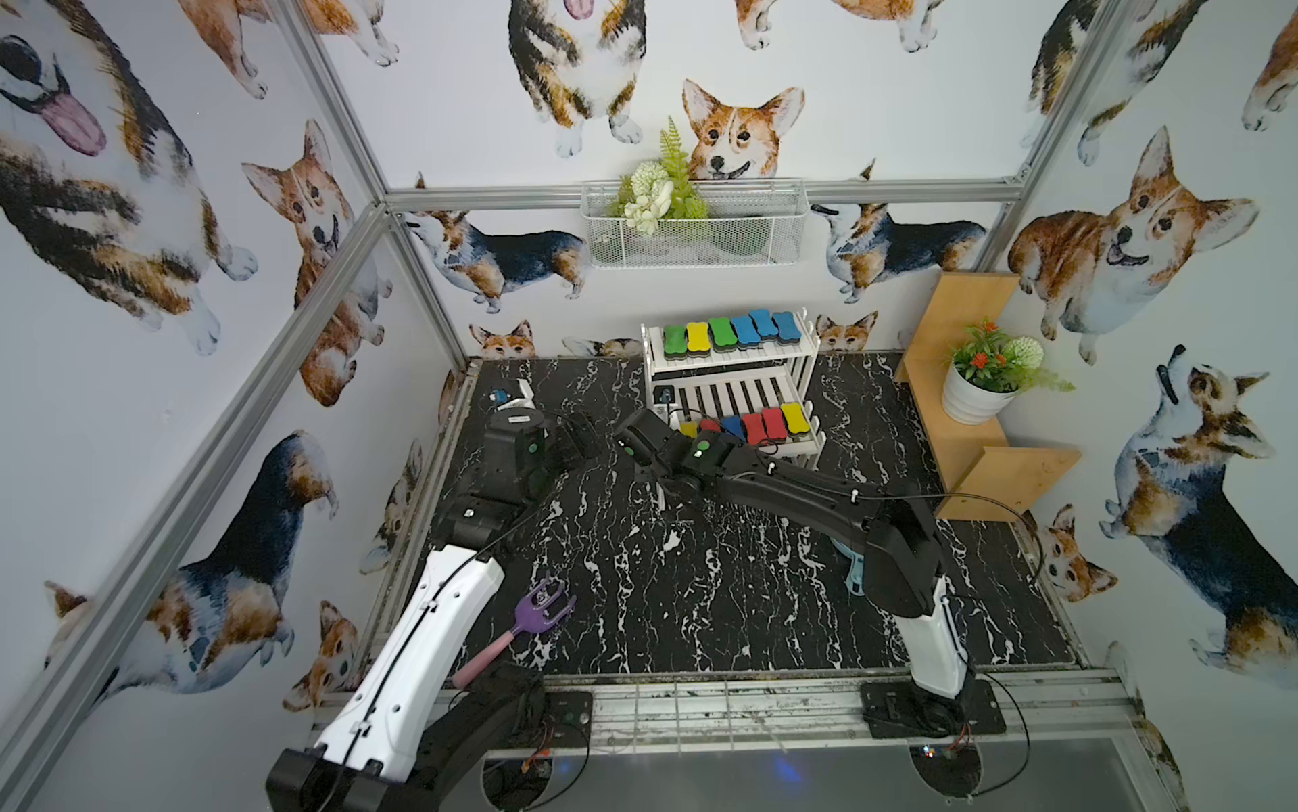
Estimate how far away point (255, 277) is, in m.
0.66
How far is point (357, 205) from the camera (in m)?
0.90
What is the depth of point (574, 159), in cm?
90.9
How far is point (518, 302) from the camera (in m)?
1.15
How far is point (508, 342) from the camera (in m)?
1.25
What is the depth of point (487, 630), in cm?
83.9
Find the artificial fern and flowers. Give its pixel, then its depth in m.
(654, 193), 0.807 m
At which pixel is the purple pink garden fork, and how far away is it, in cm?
(532, 616), 85.2 cm
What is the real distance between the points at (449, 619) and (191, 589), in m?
0.36
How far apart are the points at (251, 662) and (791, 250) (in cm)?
103.8
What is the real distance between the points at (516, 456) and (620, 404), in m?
0.62
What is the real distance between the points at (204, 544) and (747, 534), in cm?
77.6
